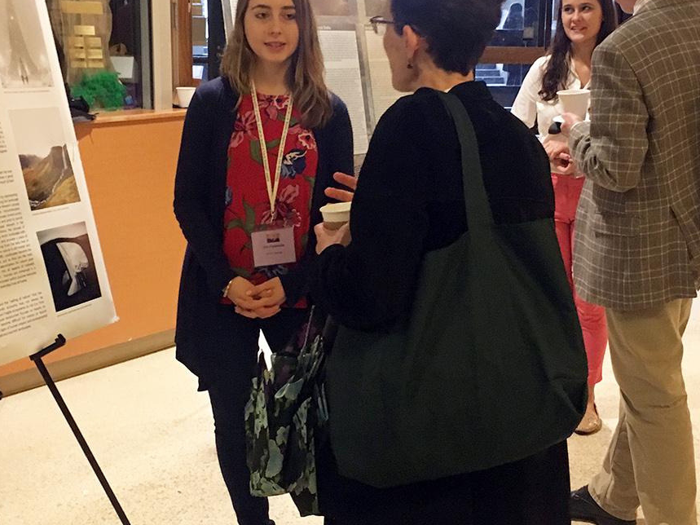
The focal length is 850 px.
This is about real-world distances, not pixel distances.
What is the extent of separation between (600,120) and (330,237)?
92cm

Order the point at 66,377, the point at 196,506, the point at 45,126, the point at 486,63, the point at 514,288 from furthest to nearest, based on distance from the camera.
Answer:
the point at 486,63 > the point at 66,377 > the point at 196,506 > the point at 45,126 > the point at 514,288

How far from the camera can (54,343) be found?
6.04 feet

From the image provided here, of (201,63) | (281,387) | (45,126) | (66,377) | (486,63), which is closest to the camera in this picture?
(281,387)

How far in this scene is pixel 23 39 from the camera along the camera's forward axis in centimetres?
181

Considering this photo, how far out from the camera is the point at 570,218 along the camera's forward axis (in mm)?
3050

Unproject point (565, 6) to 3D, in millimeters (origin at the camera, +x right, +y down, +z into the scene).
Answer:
(765, -912, 3032)

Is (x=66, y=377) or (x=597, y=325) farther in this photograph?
(x=66, y=377)

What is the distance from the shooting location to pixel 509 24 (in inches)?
380

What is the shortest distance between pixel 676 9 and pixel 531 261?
1.07 metres

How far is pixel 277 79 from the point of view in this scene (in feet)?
6.67

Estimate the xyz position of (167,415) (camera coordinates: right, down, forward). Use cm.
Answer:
(-71, 59, 330)

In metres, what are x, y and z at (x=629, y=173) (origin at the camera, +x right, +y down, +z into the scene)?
(0.66, -0.21, 2.06)

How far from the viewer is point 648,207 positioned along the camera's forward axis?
6.94ft

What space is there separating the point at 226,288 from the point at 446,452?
2.54 ft

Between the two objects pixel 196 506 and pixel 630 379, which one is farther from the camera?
pixel 196 506

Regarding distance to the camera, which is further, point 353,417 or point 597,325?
point 597,325

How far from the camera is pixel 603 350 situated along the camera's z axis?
3.08m

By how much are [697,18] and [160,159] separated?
2.39 metres

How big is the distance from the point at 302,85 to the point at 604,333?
63.5 inches

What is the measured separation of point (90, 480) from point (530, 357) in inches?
76.8

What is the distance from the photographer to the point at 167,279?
3922 mm

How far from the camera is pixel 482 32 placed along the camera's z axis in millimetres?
1350
